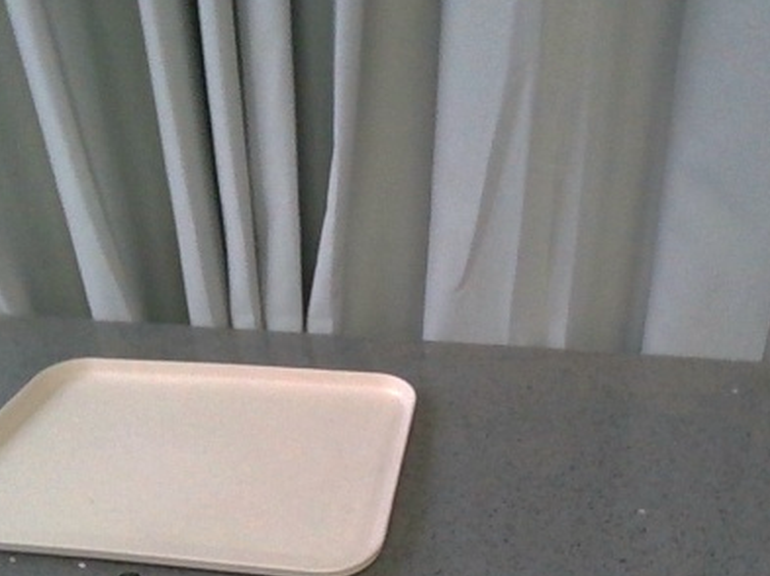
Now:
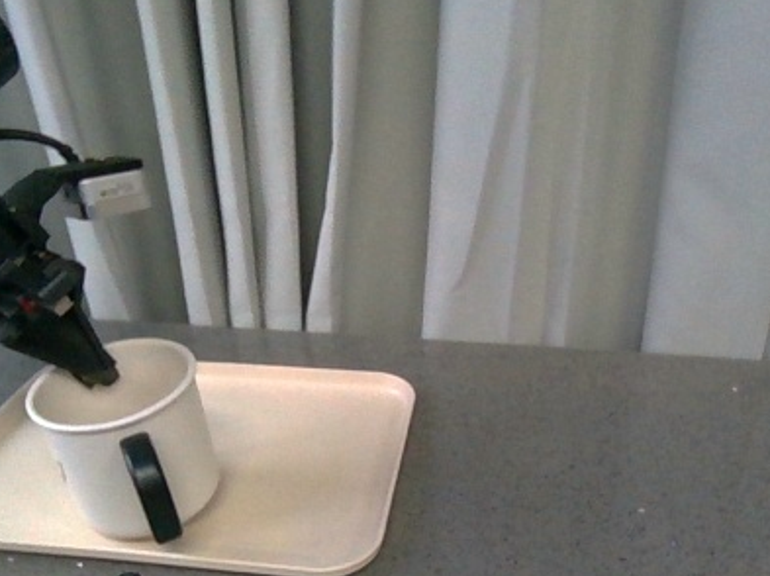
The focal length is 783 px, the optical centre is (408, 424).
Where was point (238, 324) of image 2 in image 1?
[239, 325]
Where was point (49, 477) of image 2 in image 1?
[51, 477]
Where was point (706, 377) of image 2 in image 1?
[706, 378]
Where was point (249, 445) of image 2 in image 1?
[251, 446]
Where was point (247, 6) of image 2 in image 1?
[249, 8]
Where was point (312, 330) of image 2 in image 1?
[313, 331]
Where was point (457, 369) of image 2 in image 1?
[458, 370]
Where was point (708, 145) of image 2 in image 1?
[708, 148]
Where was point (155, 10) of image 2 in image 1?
[157, 12]
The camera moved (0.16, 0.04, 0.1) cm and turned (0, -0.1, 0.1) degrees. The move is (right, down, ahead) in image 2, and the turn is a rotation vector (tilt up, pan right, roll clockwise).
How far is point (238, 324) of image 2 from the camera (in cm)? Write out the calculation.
Same point in image 1: (239, 325)
Lens distortion: small
Corrected for the turn = (239, 325) rotated by (0, 0.1, -0.1) degrees = (240, 325)
Shift in x = 240 - 238 = 2 px, too small to triangulate
Estimated depth ≈ 73.7 cm
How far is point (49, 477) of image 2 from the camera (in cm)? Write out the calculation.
Same point in image 1: (51, 477)
Lens distortion: small
Corrected for the turn = (51, 477) rotated by (0, 0.1, -0.1) degrees = (53, 478)
Shift in x = 53 - 49 = 4 px, too small to triangulate
Estimated depth ≈ 53.2 cm
